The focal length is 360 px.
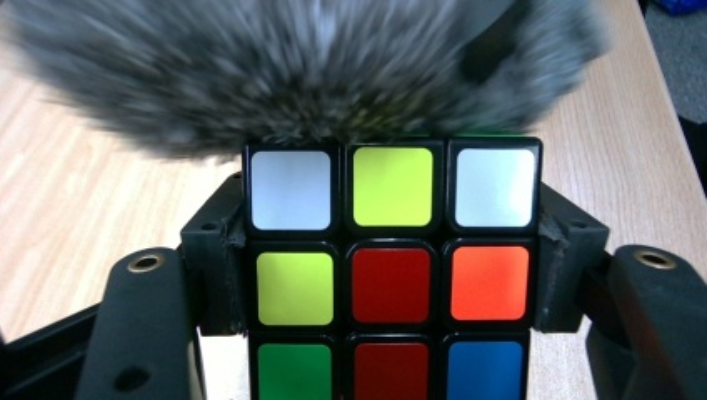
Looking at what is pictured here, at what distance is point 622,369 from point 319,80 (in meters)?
0.076

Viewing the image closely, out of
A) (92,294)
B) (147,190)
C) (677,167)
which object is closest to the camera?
(677,167)

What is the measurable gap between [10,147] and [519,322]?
36.6 cm

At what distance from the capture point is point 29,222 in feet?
0.767

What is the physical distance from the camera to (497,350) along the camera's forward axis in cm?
7.8

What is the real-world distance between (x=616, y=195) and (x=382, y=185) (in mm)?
143

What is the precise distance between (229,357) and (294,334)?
0.350 ft

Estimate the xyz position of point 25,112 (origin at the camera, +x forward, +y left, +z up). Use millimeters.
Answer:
(294, 268, 72)

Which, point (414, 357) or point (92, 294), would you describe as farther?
point (92, 294)

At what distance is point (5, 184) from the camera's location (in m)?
0.257

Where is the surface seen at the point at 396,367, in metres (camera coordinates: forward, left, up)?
(0.079, -0.009, -0.037)

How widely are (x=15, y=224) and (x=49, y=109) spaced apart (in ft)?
0.351

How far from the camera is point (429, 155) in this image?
0.075 meters

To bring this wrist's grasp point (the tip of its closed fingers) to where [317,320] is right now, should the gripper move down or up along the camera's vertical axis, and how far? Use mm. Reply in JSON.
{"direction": "down", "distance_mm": 24}

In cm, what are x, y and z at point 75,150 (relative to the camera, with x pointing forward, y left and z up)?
(25.8, 20.0, 3.6)

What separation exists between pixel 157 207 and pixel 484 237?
0.662 feet

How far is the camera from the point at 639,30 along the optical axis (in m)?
0.203

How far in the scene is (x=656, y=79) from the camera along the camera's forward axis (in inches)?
7.35

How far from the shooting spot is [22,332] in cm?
19.5

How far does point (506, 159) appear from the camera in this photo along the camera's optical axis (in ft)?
0.249

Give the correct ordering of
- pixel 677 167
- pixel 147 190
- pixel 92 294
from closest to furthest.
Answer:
1. pixel 677 167
2. pixel 92 294
3. pixel 147 190

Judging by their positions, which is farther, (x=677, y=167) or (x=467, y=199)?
(x=677, y=167)

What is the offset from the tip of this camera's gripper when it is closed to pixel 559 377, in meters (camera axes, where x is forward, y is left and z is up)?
(0.024, -0.068, -0.065)

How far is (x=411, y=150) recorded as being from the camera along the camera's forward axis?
0.245ft

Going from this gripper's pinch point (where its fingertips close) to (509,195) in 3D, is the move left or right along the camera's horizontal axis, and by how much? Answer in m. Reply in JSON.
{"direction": "right", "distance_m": 0.023}

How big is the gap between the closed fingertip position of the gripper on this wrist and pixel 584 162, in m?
0.120

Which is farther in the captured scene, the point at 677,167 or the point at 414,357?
the point at 677,167
